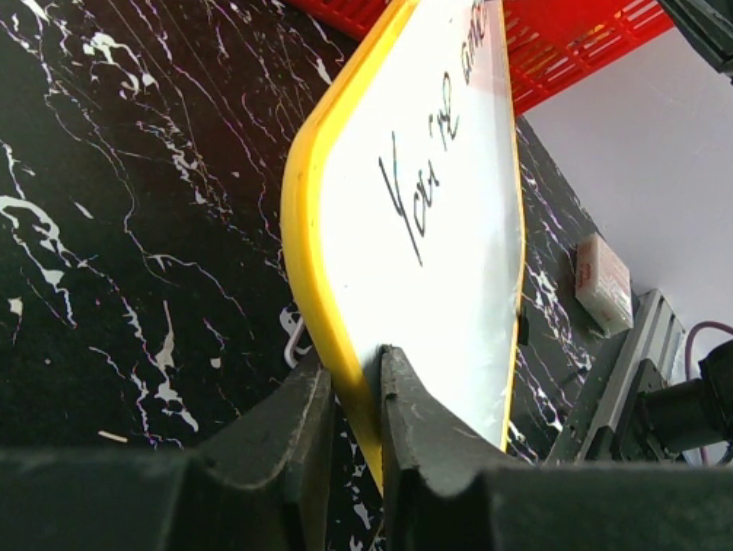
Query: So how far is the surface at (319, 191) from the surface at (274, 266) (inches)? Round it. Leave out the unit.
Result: 9
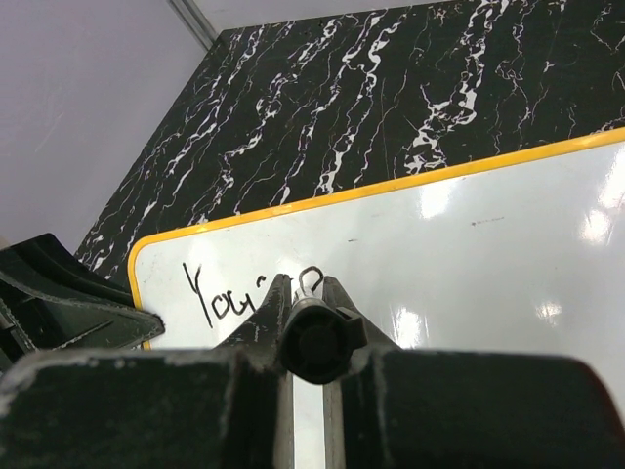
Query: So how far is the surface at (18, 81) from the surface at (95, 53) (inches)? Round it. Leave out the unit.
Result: 5
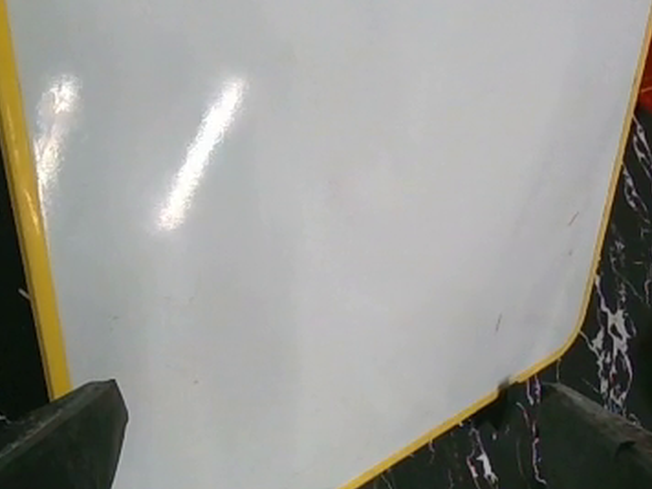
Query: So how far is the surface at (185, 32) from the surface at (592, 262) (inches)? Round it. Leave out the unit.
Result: 13
